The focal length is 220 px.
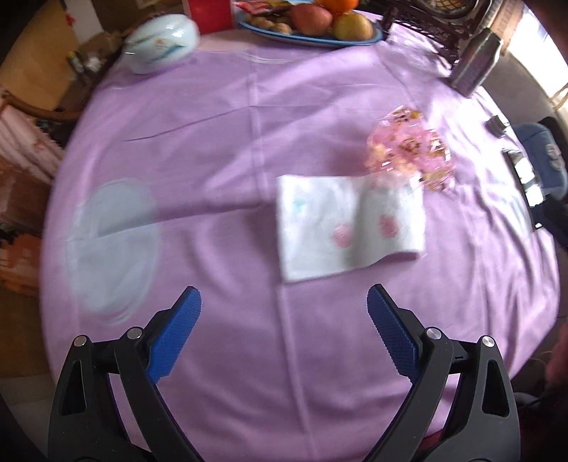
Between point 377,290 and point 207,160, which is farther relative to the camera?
point 207,160

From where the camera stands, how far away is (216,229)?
0.181 meters

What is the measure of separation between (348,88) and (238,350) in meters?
0.325

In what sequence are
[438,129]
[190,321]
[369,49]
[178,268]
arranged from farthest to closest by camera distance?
[369,49] → [438,129] → [178,268] → [190,321]

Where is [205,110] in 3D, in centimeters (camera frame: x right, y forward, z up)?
(-9.4, 22.2, 13.9)

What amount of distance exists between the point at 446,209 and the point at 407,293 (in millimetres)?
110

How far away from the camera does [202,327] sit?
15.7cm

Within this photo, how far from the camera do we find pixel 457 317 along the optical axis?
0.531 feet

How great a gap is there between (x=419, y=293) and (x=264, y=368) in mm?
153

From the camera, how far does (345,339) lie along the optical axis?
15.8cm

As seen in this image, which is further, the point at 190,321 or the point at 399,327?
the point at 190,321

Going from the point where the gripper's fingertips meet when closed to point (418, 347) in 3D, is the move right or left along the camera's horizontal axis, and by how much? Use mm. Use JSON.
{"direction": "right", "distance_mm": 48}

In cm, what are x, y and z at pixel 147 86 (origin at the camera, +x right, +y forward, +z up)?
(-21.9, 24.2, 22.3)

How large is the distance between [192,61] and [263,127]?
0.219 metres

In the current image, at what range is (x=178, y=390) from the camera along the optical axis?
0.445 ft

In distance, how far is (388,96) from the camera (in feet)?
0.807

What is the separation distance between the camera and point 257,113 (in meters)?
0.221

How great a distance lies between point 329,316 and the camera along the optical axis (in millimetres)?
164

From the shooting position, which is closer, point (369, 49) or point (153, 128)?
point (153, 128)

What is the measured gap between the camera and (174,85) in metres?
0.241

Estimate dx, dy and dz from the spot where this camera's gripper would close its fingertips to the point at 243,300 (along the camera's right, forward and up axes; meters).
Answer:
(-0.032, 0.035, -0.023)

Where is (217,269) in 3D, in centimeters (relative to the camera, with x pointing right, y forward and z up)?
(-5.6, 17.2, -3.4)

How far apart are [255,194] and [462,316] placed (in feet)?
0.822

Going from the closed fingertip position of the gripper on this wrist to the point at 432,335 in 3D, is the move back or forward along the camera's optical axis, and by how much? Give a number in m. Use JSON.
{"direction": "back", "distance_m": 0.068}

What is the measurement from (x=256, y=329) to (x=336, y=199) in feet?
0.420

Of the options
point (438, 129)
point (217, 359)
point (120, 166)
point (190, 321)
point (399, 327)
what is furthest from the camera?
point (438, 129)

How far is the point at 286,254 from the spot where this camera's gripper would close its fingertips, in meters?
0.045
